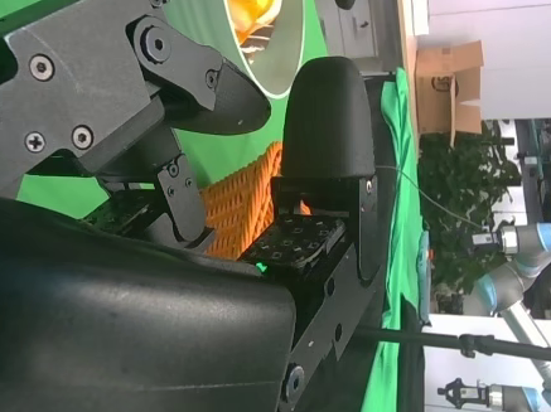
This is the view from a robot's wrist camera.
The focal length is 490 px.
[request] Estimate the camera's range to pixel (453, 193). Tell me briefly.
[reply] Pixel (453, 193) sits about 4.38 meters away.
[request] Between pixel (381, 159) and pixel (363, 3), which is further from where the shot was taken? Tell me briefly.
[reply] That's pixel (363, 3).
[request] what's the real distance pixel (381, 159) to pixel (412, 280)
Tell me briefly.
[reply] 0.50 meters or so.
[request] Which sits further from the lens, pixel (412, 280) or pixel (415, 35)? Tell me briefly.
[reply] Pixel (415, 35) is farther.
